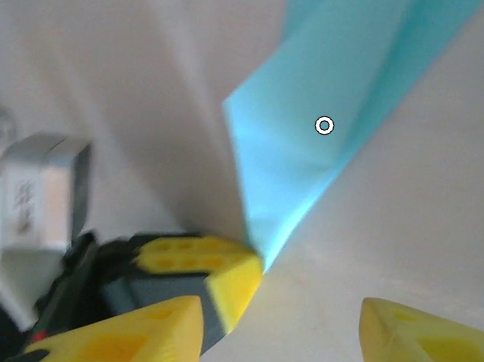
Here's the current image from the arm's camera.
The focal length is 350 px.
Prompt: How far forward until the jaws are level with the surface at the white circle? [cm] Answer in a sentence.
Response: The surface at the white circle is 8.3 cm ahead.

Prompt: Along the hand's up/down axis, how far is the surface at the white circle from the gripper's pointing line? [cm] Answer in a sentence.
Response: Nudge it 2.6 cm up.

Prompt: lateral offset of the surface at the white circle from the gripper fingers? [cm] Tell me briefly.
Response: About 1.9 cm to the right.

